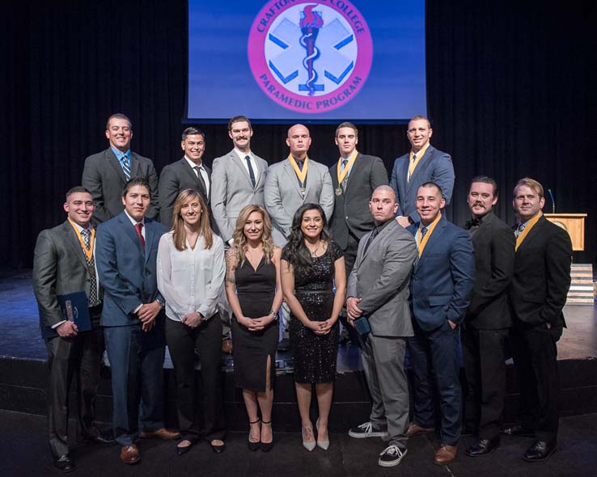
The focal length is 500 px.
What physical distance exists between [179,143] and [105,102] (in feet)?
4.00

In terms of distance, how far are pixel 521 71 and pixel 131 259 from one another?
282 inches

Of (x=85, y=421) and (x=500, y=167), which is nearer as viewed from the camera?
(x=85, y=421)

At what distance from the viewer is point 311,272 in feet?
8.92

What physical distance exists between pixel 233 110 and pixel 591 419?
5.28m

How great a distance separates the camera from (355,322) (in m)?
2.71

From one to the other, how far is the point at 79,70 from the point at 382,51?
439cm

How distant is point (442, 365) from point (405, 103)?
4878 millimetres

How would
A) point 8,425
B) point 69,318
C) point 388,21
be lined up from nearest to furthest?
1. point 69,318
2. point 8,425
3. point 388,21

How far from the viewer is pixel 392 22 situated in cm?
674

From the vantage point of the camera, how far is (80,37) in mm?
7223

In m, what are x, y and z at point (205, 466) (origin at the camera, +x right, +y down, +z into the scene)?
(-0.49, 1.19, 2.59)

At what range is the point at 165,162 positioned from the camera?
24.2 ft

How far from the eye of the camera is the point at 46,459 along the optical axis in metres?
2.68

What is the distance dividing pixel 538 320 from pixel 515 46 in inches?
251

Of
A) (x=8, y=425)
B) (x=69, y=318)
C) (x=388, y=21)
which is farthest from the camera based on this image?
(x=388, y=21)

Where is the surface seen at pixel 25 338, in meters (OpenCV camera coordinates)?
(-2.06, 0.75, 3.74)

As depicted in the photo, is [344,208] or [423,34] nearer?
[344,208]

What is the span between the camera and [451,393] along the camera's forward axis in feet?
8.64

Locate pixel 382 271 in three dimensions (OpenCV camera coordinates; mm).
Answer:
(452, 177, 2678)

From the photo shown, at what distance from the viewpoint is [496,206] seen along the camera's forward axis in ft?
26.6

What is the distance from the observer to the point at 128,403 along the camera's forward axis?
2.68 meters

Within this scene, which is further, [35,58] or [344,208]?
[35,58]
